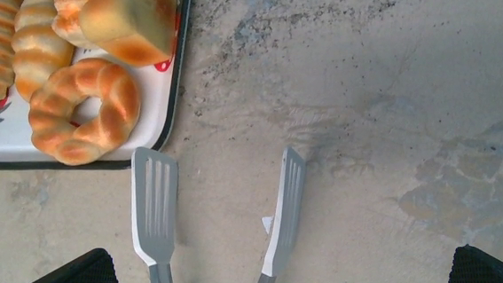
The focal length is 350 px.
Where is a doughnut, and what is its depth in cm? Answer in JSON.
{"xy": [100, 78], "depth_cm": 31.8}
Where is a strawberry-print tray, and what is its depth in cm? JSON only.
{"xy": [15, 153], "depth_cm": 35.0}
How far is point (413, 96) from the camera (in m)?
0.282
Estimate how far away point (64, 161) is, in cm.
30.2
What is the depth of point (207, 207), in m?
0.295
